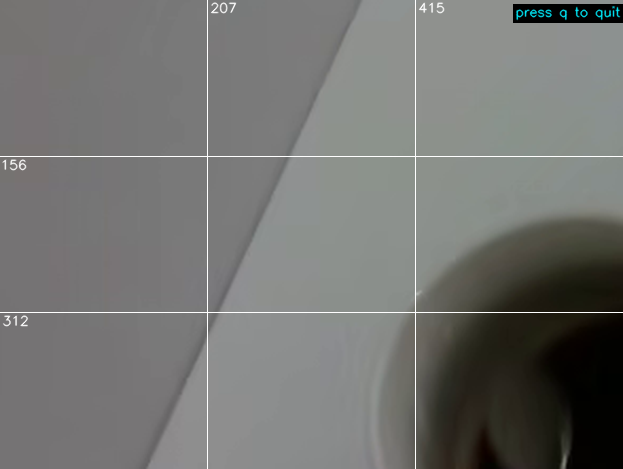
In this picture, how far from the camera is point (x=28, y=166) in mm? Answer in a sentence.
The depth of point (x=28, y=166) is 362 millimeters.
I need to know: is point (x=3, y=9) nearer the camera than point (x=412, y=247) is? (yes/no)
yes
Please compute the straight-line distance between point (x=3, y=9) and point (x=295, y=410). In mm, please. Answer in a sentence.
A string stretched from point (x=3, y=9) to point (x=295, y=410) would measure 150 millimeters.
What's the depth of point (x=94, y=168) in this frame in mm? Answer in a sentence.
From where the picture was taken, point (x=94, y=168) is about 382 millimeters away.
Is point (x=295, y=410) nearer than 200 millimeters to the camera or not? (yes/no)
no
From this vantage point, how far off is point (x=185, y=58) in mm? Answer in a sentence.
The z-distance from the camera to point (x=185, y=58) is 405 millimeters.
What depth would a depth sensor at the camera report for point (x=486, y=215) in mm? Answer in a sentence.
The distance between the lens and point (x=486, y=215) is 398 millimeters.
